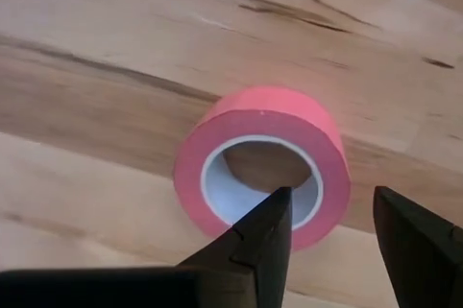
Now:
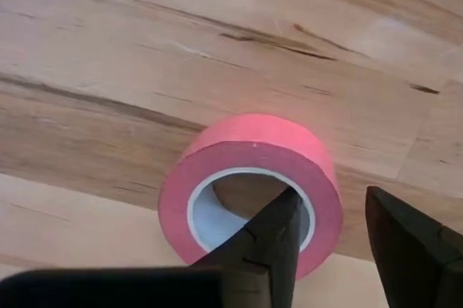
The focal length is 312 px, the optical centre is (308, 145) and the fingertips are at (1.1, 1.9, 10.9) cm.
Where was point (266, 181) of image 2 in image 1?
[277, 151]
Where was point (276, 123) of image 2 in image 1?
[290, 94]
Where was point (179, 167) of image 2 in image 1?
[192, 135]
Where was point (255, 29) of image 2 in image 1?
[274, 0]
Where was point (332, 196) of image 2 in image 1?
[340, 168]
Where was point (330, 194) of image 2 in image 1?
[339, 165]
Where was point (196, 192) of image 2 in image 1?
[209, 159]
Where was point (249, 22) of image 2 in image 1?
out of view
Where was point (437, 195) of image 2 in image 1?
[445, 170]
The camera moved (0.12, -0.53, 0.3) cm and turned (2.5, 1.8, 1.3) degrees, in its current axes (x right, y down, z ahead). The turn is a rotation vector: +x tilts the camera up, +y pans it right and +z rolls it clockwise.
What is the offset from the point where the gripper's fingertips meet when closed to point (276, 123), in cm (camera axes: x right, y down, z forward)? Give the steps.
In image 1: (290, 94)
Lens distortion: small
Corrected for the turn = (290, 94) rotated by (-2.5, -1.8, -1.3) degrees = (279, 108)
Disparity in y = 108 − 123 = -15 px
Pixels from centre = 108 − 145 = -37 px
Depth = (focal length × move down − pixels from centre × move ahead) / disparity = (312 × (-0.53) − (-37) × 0.3) / (-15) = (-165.36 − (-11.1)) / (-15) = -154.26 / (-15) = 10.3 cm
Right of the camera = (x − centre x) × depth / focal length = (276 − 308) × 10.3 / 312 = -1.1 cm
Down from the camera = (y − centre y) × depth / focal length = (123 − 145) × 10.3 / 312 = -0.7 cm
Offset = (right, down, depth) − fingertips = (-1.1, -0.7, 10.3) − (1.1, 1.9, 10.9) = (-2.2, -2.6, -0.6) cm
If I closed now, would that point be between the fingertips? no
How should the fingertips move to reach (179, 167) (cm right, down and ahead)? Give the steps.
In image 1: (192, 135)
Lens distortion: small
Corrected for the turn = (192, 135) rotated by (-2.5, -1.8, -1.3) degrees = (181, 151)
Disparity in y = 151 − 167 = -16 px
Pixels from centre = 151 − 145 = 6 px
Depth = (focal length × move down − pixels from centre × move ahead) / disparity = (312 × (-0.53) − 6 × 0.3) / (-16) = (-165.36 − 1.8) / (-16) = -167.16 / (-16) = 10.4 cm
Right of the camera = (x − centre x) × depth / focal length = (179 − 308) × 10.4 / 312 = -4.3 cm
Down from the camera = (y − centre y) × depth / focal length = (167 − 145) × 10.4 / 312 = 0.7 cm
Offset = (right, down, depth) − fingertips = (-4.3, 0.7, 10.4) − (1.1, 1.9, 10.9) = (-5.4, -1.2, -0.5) cm
If I closed now, would that point be between the fingertips? no
